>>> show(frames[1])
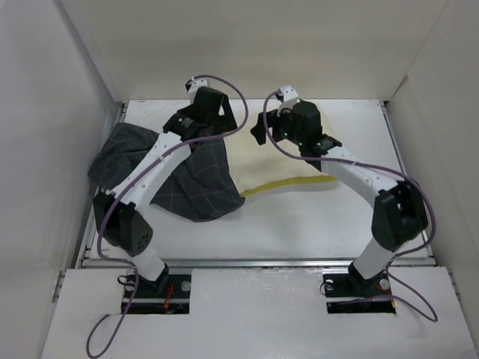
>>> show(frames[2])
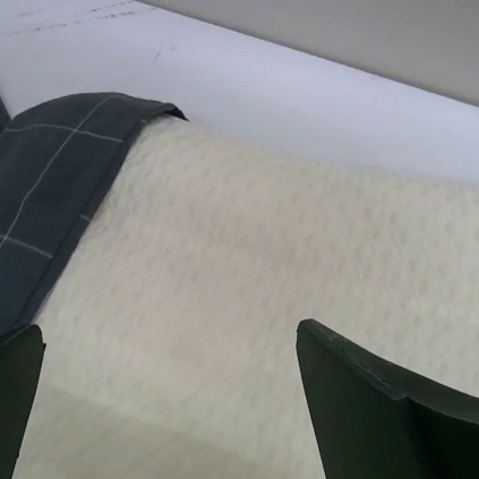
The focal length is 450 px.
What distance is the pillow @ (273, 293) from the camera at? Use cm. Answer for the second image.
Roughly 27.0 centimeters from the viewpoint.
